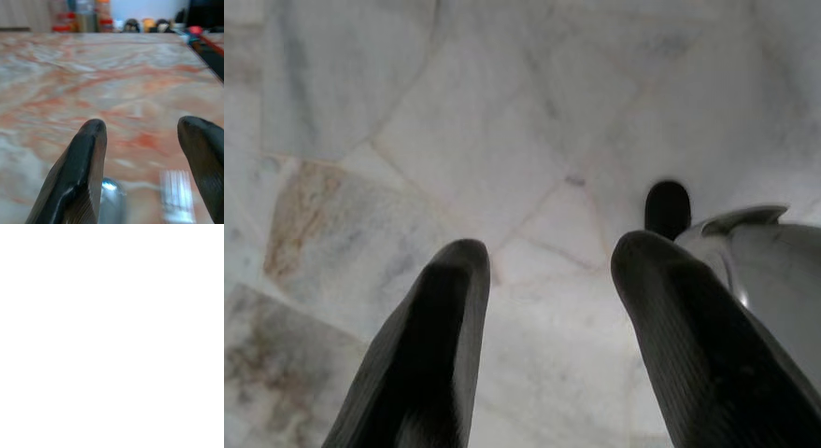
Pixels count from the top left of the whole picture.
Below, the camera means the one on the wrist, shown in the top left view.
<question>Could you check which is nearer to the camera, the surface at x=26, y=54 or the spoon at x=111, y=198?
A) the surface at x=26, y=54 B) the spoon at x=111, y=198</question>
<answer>B</answer>
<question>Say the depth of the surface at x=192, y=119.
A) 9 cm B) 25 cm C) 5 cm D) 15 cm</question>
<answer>A</answer>
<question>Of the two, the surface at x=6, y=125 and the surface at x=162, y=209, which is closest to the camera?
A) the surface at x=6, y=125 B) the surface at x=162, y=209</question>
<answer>B</answer>
